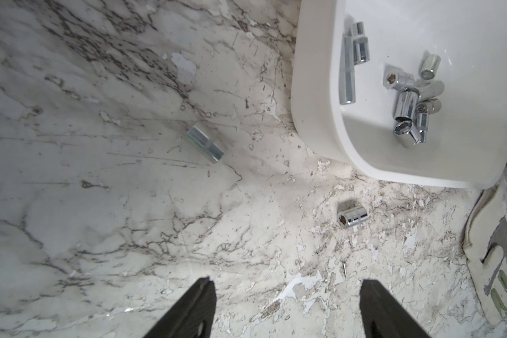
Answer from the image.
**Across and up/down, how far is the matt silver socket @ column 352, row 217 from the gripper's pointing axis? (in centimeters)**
6.1 to the right and 4.3 down

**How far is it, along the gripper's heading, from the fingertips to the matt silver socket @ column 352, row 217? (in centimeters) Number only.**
9.8

